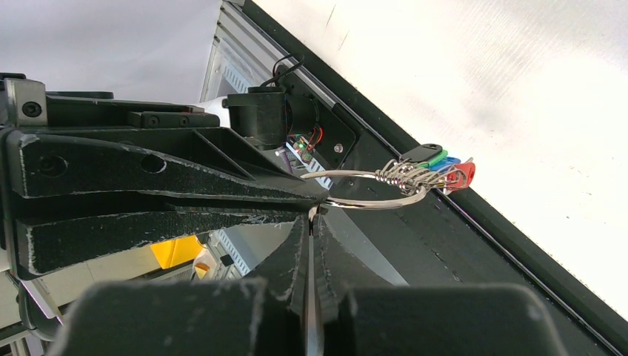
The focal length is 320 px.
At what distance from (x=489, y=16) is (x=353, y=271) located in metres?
0.348

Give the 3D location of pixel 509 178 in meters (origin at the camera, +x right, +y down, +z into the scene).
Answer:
(0.207, -0.002, 0.338)

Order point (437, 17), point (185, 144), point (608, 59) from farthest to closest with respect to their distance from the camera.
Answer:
point (437, 17) > point (608, 59) > point (185, 144)

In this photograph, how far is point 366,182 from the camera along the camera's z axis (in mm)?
465

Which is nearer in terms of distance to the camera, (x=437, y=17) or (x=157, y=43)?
(x=437, y=17)

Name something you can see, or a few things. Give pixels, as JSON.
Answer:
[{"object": "ring", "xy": [370, 204]}]

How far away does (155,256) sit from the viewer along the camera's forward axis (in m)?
2.403

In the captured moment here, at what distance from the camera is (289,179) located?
173 mm

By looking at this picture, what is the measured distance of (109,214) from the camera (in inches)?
5.08

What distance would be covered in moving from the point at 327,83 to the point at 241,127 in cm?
15.3

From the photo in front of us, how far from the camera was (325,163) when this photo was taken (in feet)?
1.685

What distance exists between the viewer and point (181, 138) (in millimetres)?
165

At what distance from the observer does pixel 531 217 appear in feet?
1.085

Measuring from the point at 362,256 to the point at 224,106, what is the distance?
0.992ft

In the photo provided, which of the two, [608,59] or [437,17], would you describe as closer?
[608,59]

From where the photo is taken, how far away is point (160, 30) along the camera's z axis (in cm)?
58.3

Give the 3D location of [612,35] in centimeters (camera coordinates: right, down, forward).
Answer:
(24.8, -12.0, 26.5)

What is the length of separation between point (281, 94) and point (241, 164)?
273 mm
